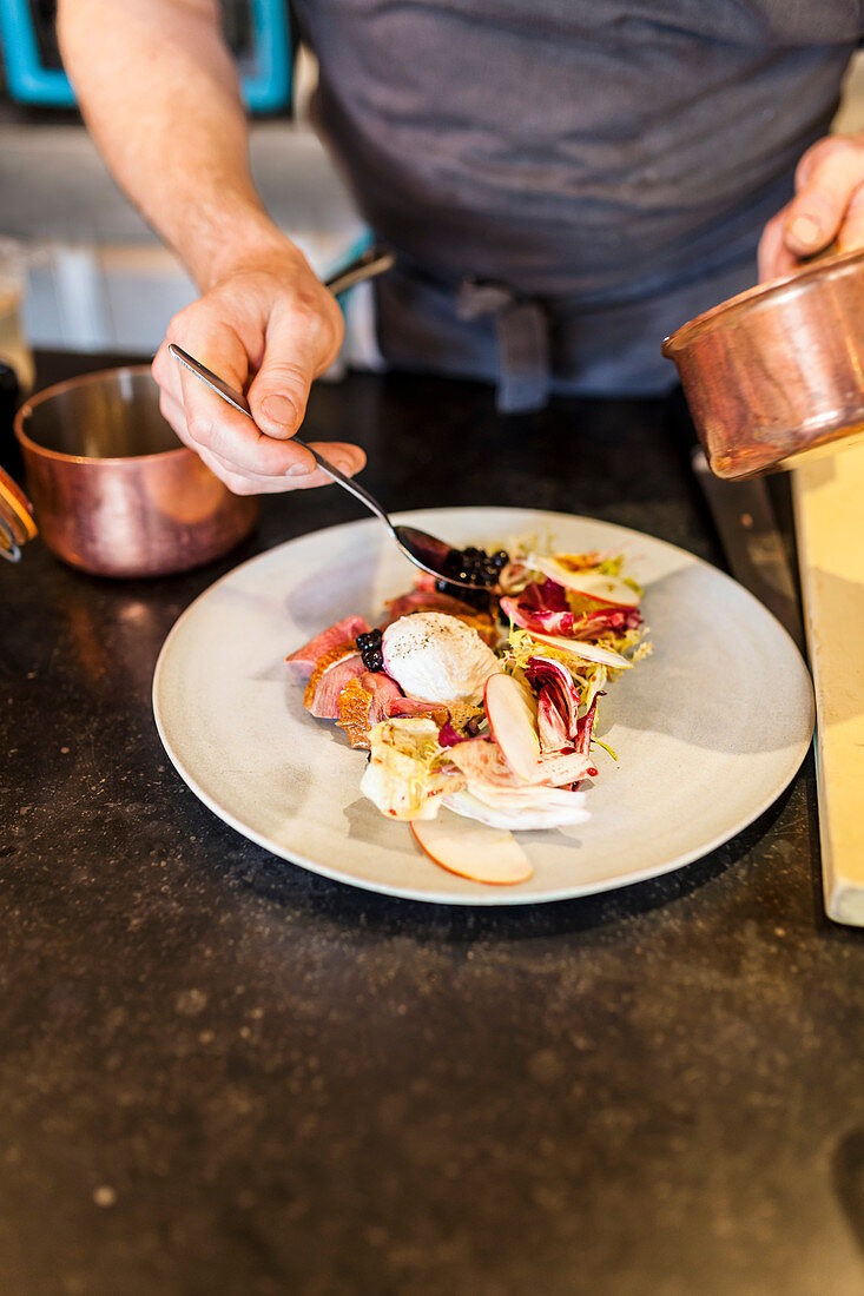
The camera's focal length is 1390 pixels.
The z-distance from the camera to the salad on plate located at (x=481, y=696) is 24.5 inches.
The z-distance from the camera to the ceramic plate located at (x=652, y=715) is 24.7 inches.
The z-distance from the camera to the point at (x=765, y=1113) is 19.0 inches.
The z-distance from the camera to the point at (x=277, y=720) is 24.5 inches.
The z-distance from the camera to the apple slice located at (x=474, y=851) is 21.5 inches.
The z-distance from the camera to the point at (x=468, y=780) is 22.2 inches.
A straight line from the point at (x=277, y=720) to the ceramic plate located at (x=652, y=715) would be 6.6 inches long.
